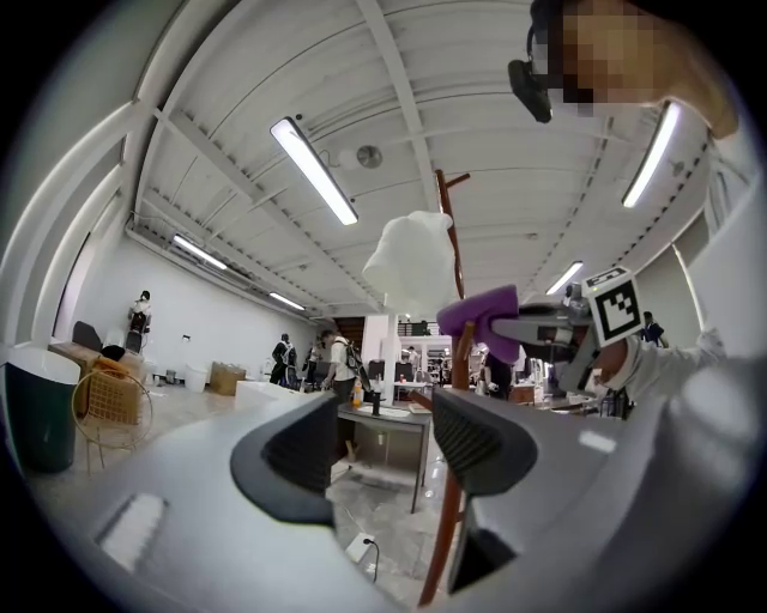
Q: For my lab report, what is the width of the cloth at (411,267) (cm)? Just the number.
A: 17.3
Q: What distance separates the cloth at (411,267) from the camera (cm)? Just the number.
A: 33.7
